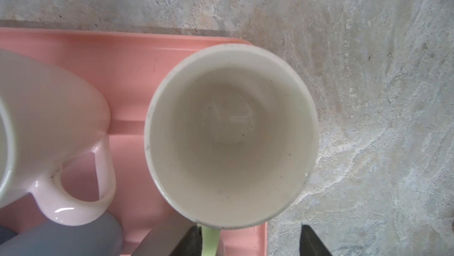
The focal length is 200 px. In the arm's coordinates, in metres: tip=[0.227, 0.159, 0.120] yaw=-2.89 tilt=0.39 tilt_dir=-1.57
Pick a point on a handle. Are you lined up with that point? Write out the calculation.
Handle: at (72, 211)
Spot straight below the gripper: (238, 163)
Error right in the image ≈ -0.093 m
Error up in the image ≈ 0.004 m
Image right, in the arm's axes = (cos(yaw), sin(yaw)) = (cos(-2.89), sin(-2.89)) = (-0.969, -0.249)
Image up, in the arm's axes = (-sin(yaw), cos(yaw)) = (0.249, -0.969)
Move = error right × image right + error up × image up = -0.093 × (-0.969, -0.249) + 0.004 × (0.249, -0.969) = (0.091, 0.019) m
Goal = tip + move = (0.227, 0.159) + (0.091, 0.019) = (0.318, 0.178) m
Distance to move = √(0.091² + 0.019²) = 0.093 m
Lined up (within 0.02 m)? 0.093 ≥ 0.02, so no
